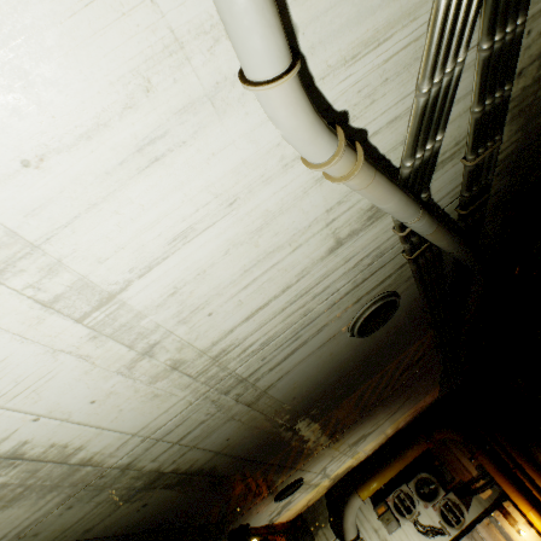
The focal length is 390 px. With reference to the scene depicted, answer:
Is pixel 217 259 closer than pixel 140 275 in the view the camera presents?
No

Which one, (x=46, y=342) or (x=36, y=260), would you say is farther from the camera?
(x=46, y=342)

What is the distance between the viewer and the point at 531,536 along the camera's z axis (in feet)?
38.8

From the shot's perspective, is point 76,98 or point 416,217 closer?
point 76,98

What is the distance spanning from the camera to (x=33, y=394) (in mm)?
2837

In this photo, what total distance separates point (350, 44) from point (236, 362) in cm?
316

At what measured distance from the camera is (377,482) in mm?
13366

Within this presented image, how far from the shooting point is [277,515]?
11867mm

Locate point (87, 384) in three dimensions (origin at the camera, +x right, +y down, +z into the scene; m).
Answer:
(-1.41, 0.86, 3.09)

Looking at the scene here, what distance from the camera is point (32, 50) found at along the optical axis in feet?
4.67

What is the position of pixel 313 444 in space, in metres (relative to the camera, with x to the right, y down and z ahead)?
(0.90, 3.58, 8.56)

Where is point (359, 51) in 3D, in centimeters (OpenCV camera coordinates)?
(55, -135, 223)

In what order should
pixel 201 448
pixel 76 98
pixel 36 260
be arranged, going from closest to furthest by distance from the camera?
pixel 76 98
pixel 36 260
pixel 201 448

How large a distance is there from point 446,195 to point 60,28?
386 centimetres

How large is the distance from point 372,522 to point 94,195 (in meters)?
14.9

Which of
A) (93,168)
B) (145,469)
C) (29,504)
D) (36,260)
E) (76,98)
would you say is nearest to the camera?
(76,98)

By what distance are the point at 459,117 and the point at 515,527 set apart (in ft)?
43.9

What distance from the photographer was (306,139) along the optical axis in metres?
2.14

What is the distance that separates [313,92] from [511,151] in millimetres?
3195

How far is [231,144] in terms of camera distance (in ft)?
7.29

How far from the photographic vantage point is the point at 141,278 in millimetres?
2607

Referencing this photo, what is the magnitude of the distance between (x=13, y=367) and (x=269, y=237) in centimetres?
192

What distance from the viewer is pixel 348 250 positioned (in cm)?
382
